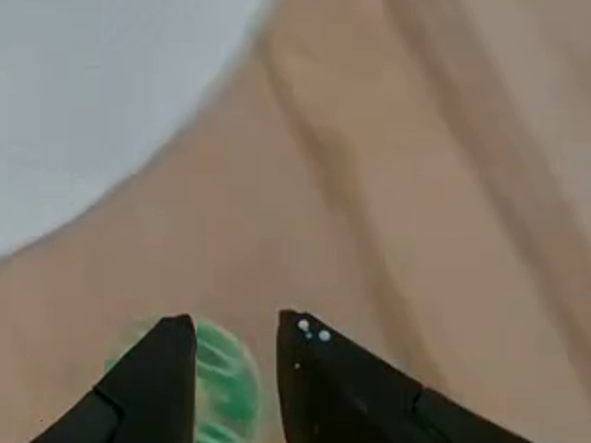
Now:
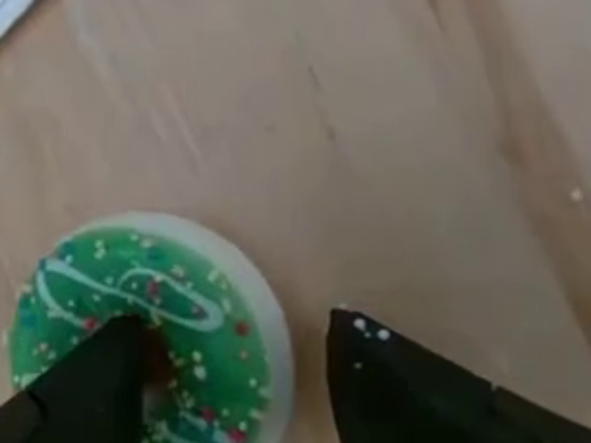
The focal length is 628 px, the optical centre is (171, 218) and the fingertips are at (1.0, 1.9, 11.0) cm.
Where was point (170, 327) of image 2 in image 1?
[204, 370]
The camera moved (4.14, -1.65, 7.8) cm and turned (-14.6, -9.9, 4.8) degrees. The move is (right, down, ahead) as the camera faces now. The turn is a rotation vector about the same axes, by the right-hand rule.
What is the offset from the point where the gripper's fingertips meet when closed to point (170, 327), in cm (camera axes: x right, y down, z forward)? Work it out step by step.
In image 1: (204, 370)
Lens distortion: small
With the camera's turn undone = (204, 370) rotated by (14.6, 9.9, -4.8) degrees = (319, 201)
Parallax in x = 319 − 170 = 149 px
Pixels from centre = 319 − 171 = 148 px
Depth = (focal length × move right − pixels from centre × move ahead) / parallax = (628 × 4.14 − 148 × 7.8) / 149 = (2599.92 − 1154.4) / 149 = 1445.52 / 149 = 9.7 cm
Right of the camera = (x − centre x) × depth / focal length = (170 − 171) × 9.7 / 628 = 0.0 cm
Down from the camera = (y − centre y) × depth / focal length = (327 − 218) × 9.7 / 628 = 1.7 cm
Offset = (right, down, depth) − fingertips = (0.0, 1.7, 9.7) − (1.0, 1.9, 11.0) = (-1.0, -0.2, -1.3) cm
Between the fingers? yes
